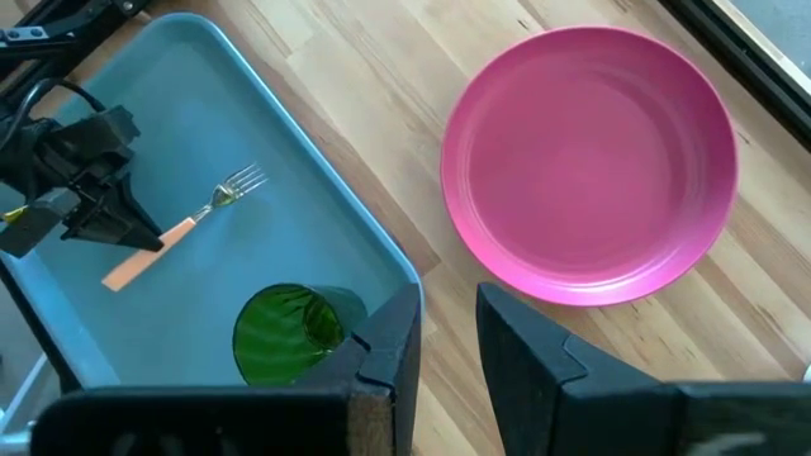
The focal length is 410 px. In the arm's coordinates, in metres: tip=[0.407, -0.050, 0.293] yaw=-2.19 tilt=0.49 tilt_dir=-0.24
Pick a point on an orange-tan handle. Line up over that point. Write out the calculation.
Orange-tan handle: at (140, 261)
Spot straight below the gripper: (483, 276)
Gap right in the image ≈ -0.356 m
Gap up in the image ≈ 0.013 m
Image right, in the arm's axes = (cos(yaw), sin(yaw)) = (cos(-2.19), sin(-2.19)) = (-0.580, -0.814)
Image up, in the arm's axes = (-sin(yaw), cos(yaw)) = (0.814, -0.580)
Move = gap right × image right + gap up × image up = -0.356 × (-0.580, -0.814) + 0.013 × (0.814, -0.580) = (0.217, 0.282) m
Target = tip + move = (0.407, -0.050) + (0.217, 0.282) = (0.624, 0.232) m
Distance to move = √(0.217² + 0.282²) = 0.356 m
Lined up before the move (within 0.02 m)? 0.356 ≥ 0.02, so no
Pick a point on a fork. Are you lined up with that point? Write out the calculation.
Fork: at (246, 179)
Spot straight below the gripper: (483, 276)
Gap right in the image ≈ -0.251 m
Gap up in the image ≈ 0.102 m
Image right, in the arm's axes = (cos(yaw), sin(yaw)) = (cos(-2.19), sin(-2.19)) = (-0.580, -0.814)
Image up, in the arm's axes = (-sin(yaw), cos(yaw)) = (0.814, -0.580)
Move = gap right × image right + gap up × image up = -0.251 × (-0.580, -0.814) + 0.102 × (0.814, -0.580) = (0.229, 0.145) m
Target = tip + move = (0.407, -0.050) + (0.229, 0.145) = (0.636, 0.095) m
Distance to move = √(0.229² + 0.145²) = 0.271 m
Lined up (within 0.02 m)? 0.271 ≥ 0.02, so no
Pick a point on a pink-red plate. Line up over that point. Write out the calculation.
Pink-red plate: at (589, 165)
Spot straight below the gripper: (483, 276)
Gap right in the image ≈ 0.101 m
Gap up in the image ≈ 0.105 m
Image right, in the arm's axes = (cos(yaw), sin(yaw)) = (cos(-2.19), sin(-2.19)) = (-0.580, -0.814)
Image up, in the arm's axes = (-sin(yaw), cos(yaw)) = (0.814, -0.580)
Move = gap right × image right + gap up × image up = 0.101 × (-0.580, -0.814) + 0.105 × (0.814, -0.580) = (0.027, -0.143) m
Target = tip + move = (0.407, -0.050) + (0.027, -0.143) = (0.434, -0.193) m
Distance to move = √(0.027² + (-0.143)²) = 0.146 m
Lined up before the move (within 0.02 m)? 0.146 ≥ 0.02, so no
